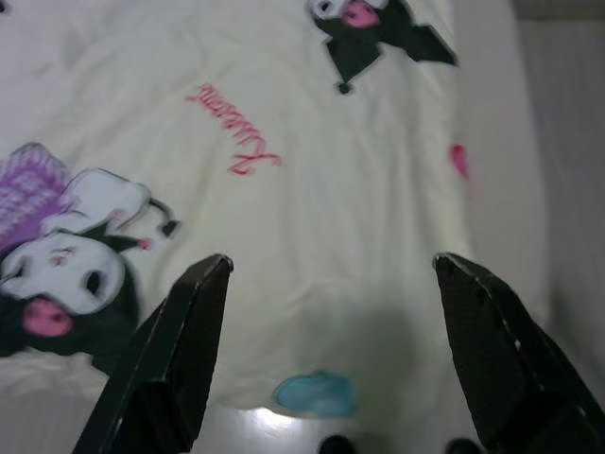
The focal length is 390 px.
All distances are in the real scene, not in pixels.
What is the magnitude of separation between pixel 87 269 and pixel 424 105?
1.236 feet

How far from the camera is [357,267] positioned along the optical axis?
35.6 cm

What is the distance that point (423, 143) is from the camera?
40.4cm

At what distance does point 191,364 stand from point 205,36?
48.6cm

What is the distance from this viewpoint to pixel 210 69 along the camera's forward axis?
0.451 metres

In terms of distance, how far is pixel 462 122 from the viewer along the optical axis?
439 millimetres

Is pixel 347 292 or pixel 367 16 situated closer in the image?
pixel 347 292

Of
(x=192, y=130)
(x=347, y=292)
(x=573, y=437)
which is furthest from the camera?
(x=192, y=130)

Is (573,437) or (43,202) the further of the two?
(43,202)

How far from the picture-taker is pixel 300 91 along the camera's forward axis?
0.429 meters

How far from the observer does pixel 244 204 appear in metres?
0.378

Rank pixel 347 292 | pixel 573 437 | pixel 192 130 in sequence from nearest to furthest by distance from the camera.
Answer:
pixel 573 437, pixel 347 292, pixel 192 130

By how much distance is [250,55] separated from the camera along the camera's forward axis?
46.1cm

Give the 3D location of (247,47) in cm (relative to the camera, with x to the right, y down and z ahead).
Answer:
(-7.3, -21.6, 46.6)

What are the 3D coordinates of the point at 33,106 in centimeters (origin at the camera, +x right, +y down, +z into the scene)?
(-29.2, -12.9, 41.2)

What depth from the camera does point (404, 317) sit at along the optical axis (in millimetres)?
351

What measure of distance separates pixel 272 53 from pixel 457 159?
0.803ft

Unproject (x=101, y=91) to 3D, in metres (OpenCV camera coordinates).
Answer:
(-0.228, -0.151, 0.427)

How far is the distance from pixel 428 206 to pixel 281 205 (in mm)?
143

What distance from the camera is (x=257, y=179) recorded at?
0.387 m

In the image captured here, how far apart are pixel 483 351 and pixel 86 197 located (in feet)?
1.279

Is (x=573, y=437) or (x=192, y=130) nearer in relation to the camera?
(x=573, y=437)

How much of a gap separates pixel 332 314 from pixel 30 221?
0.295m
